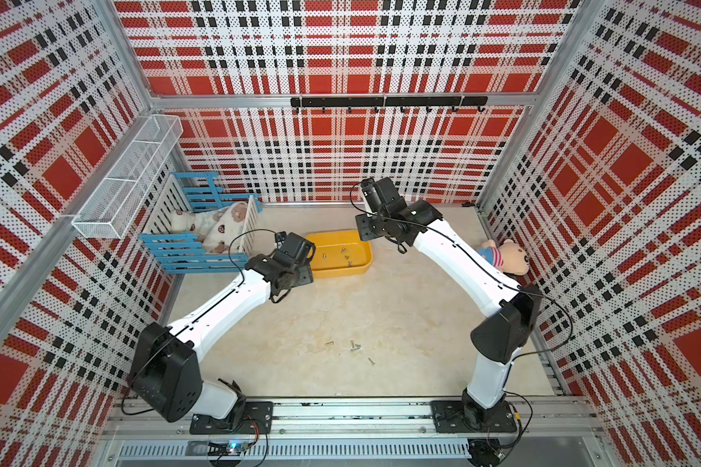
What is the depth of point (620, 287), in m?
0.68
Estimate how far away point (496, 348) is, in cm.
49.0
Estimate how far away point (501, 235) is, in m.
1.16
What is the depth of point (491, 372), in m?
0.57
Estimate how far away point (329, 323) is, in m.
0.92
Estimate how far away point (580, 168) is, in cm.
79.0
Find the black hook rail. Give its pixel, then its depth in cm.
(454, 101), 90.5 cm
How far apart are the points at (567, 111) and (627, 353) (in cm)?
63.7
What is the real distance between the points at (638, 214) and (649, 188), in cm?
5.6
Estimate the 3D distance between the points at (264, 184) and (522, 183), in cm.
96.3
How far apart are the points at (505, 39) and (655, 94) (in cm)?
36.4
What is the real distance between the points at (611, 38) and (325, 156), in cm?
82.2
